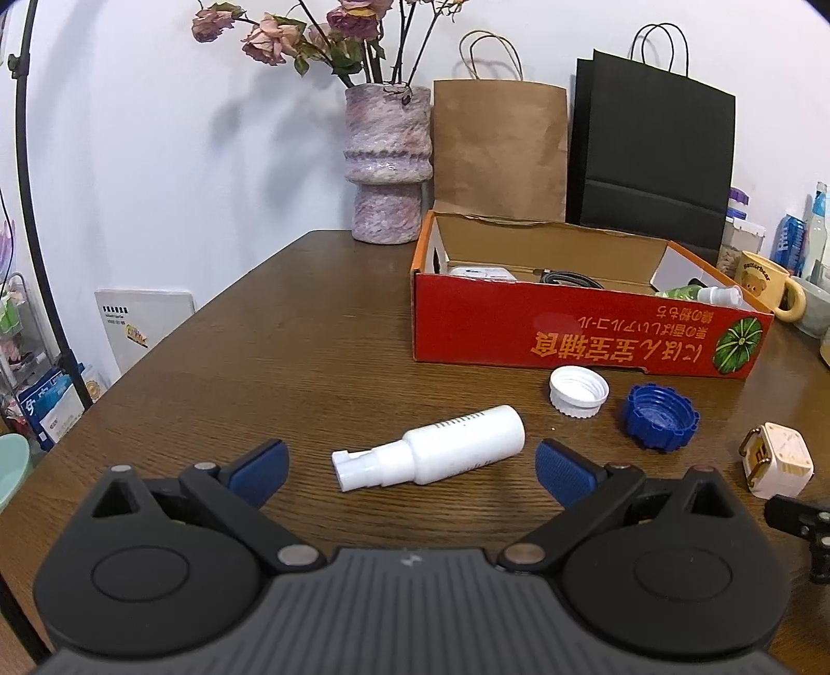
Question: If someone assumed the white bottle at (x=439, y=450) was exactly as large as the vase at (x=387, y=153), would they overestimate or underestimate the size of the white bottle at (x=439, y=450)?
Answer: overestimate

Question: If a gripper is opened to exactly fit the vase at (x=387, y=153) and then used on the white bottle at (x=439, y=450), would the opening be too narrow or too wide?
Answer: too wide

